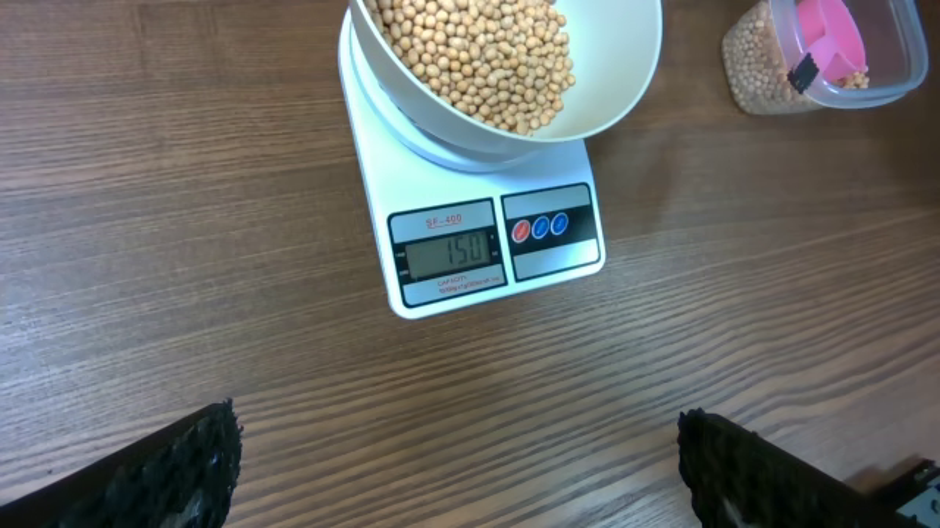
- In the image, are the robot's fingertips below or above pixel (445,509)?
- Above.
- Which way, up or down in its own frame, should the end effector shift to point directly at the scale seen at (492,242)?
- Down.
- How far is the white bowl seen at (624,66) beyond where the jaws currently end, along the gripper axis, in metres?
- 0.214 metres.
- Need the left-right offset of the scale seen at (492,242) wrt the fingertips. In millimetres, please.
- Right: 13 millimetres.
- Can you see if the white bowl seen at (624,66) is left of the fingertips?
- No.
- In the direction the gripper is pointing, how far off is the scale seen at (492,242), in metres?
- 0.201 metres.
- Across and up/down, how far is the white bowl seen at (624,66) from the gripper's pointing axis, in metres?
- Right: 0.085 metres, up: 0.055 metres.
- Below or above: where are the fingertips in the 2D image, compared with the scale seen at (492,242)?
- Below.
